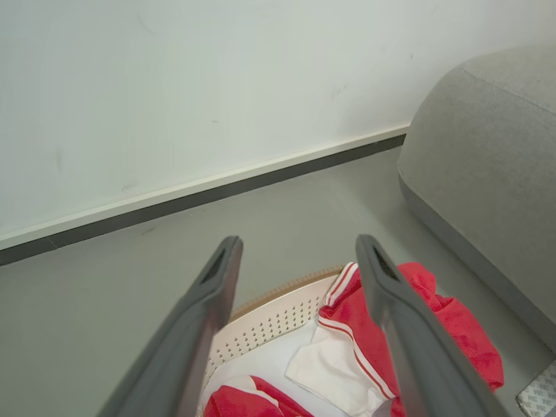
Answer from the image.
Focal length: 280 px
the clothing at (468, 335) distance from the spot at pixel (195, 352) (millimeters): 291
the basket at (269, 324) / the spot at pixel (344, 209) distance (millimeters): 366
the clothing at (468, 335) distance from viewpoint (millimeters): 253
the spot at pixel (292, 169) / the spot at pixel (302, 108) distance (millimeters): 162
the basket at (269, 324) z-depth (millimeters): 392
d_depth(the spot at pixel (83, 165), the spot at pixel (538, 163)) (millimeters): 196
